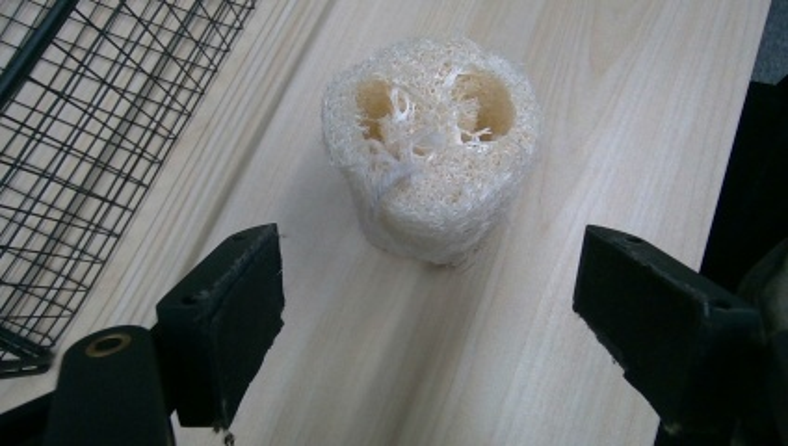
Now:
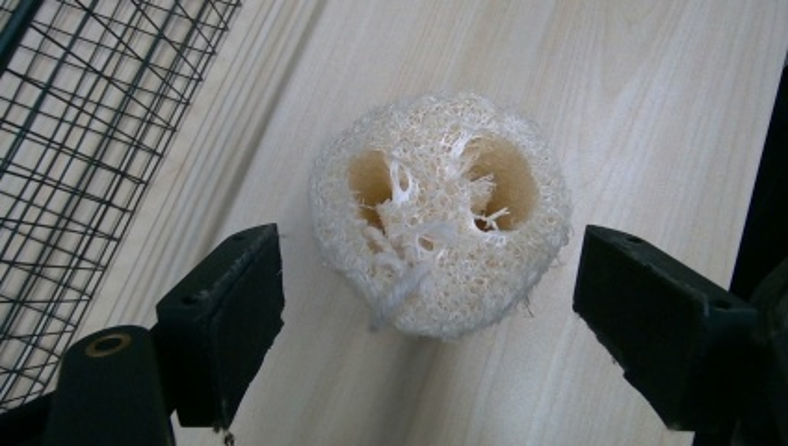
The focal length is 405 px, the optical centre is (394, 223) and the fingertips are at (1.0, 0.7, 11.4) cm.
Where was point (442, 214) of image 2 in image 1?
[432, 127]
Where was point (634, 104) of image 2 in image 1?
[619, 82]
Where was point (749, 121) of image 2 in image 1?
[725, 100]
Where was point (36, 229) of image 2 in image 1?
[42, 224]
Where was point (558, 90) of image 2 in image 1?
[549, 68]
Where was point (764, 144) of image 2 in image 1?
[739, 121]
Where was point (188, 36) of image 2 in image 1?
[206, 34]
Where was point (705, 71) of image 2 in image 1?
[685, 54]
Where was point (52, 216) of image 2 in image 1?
[58, 212]
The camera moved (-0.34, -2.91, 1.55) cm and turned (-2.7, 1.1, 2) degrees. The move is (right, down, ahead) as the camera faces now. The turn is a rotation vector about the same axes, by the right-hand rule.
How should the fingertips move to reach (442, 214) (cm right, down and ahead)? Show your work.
Same point in image 1: (432, 127)
Lens distortion: small
Corrected for the turn = (432, 127) rotated by (2.7, -1.1, -2) degrees = (421, 106)
Shift in y = 106 − 214 = -108 px
Pixels from centre = 106 − 223 = -117 px
Depth = (focal length × move down − pixels from centre × move ahead) ÷ shift = (405 × (-2.91) − (-117) × 1.55) ÷ (-108) = (-1178.55 − (-181.35)) ÷ (-108) = -997.2 ÷ (-108) = 9.2 cm
Right of the camera = (x − centre x) × depth ÷ focal length = (442 − 394) × 9.2 ÷ 405 = 1.1 cm
Down from the camera = (y − centre y) × depth ÷ focal length = (214 − 223) × 9.2 ÷ 405 = -0.2 cm
Offset = (right, down, depth) − fingertips = (1.1, -0.2, 9.2) − (1.0, 0.7, 11.4) = (0.1, -0.9, -2.2) cm
Would the fingertips close on that exact spot? maybe
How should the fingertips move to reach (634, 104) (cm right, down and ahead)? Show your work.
Same point in image 1: (619, 82)
Lens distortion: small
Corrected for the turn = (619, 82) rotated by (2.7, -1.1, -2) degrees = (607, 54)
Shift in y = 54 − 104 = -50 px
Pixels from centre = 54 − 223 = -169 px
Depth = (focal length × move down − pixels from centre × move ahead) ÷ shift = (405 × (-2.91) − (-169) × 1.55) ÷ (-50) = (-1178.55 − (-261.95)) ÷ (-50) = -916.6 ÷ (-50) = 18.3 cm
Right of the camera = (x − centre x) × depth ÷ focal length = (634 − 394) × 18.3 ÷ 405 = 10.8 cm
Down from the camera = (y − centre y) × depth ÷ focal length = (104 − 223) × 18.3 ÷ 405 = -5.4 cm
Offset = (right, down, depth) − fingertips = (10.8, -5.4, 18.3) − (1.0, 0.7, 11.4) = (9.8, -6.1, 6.9) cm
Would the fingertips close on that exact spot? no
